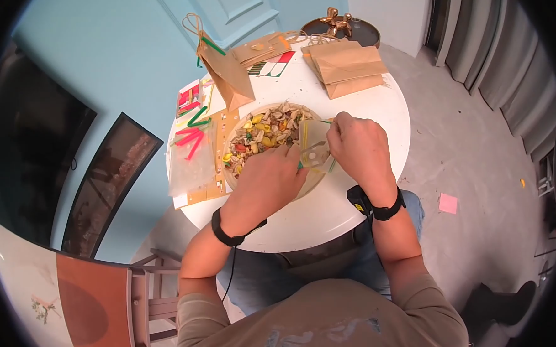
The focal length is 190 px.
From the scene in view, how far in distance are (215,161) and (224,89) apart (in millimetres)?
239

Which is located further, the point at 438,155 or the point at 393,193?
the point at 438,155

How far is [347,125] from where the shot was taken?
25.8 cm

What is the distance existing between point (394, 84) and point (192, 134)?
2.388ft

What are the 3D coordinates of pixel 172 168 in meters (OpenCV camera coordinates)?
(-0.379, -0.015, 0.617)

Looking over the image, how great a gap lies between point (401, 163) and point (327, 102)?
0.29 metres

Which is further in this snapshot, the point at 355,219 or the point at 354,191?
the point at 355,219

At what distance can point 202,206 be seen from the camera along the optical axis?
0.54 metres

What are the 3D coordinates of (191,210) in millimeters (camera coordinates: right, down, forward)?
(-271, 117, 553)

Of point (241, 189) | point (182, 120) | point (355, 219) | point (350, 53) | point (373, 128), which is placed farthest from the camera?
point (182, 120)

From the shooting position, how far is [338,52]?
1.640 feet

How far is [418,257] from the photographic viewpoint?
302 millimetres

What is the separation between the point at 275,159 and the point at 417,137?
1.19 metres

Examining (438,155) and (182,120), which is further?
(438,155)

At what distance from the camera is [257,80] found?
2.209ft

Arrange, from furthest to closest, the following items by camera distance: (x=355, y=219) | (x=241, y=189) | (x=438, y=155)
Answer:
(x=438, y=155), (x=355, y=219), (x=241, y=189)

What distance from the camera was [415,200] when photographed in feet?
1.35

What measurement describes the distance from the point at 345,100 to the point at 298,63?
25.9cm

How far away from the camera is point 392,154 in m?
0.45

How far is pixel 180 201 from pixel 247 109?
38.5 cm

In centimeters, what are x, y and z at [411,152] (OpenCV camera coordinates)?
(84.7, -12.6, 100.2)

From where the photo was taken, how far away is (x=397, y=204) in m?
0.27

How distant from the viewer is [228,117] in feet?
2.10
